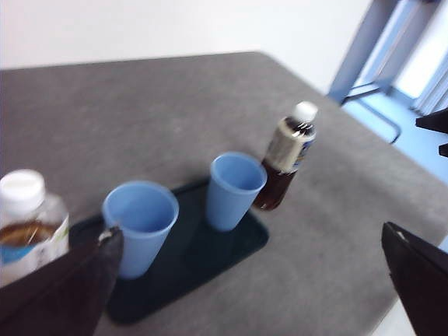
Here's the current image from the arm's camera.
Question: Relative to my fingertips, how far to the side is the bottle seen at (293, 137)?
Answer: right: 6.0 cm

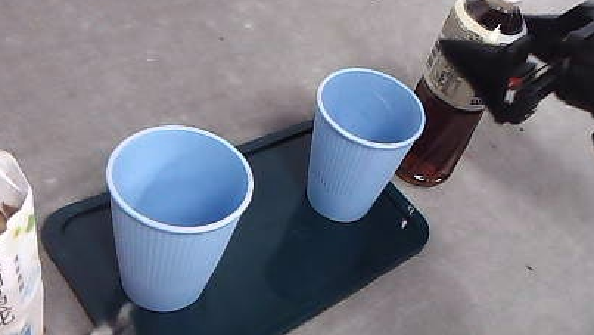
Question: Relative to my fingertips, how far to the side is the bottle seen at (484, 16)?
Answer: right: 7.7 cm

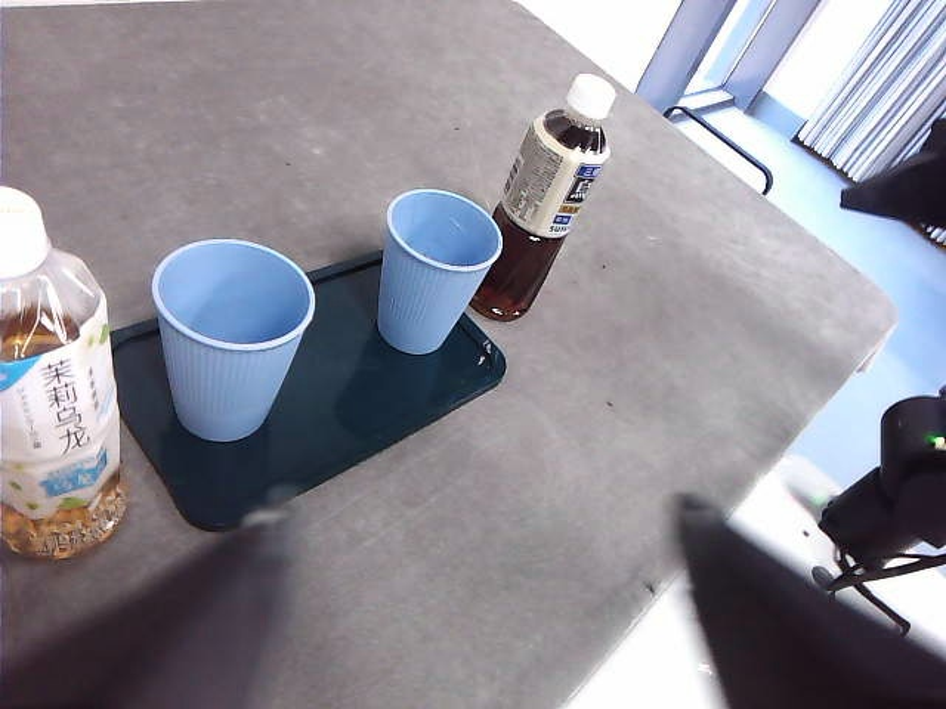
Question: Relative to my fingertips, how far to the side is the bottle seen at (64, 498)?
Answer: left: 20.3 cm

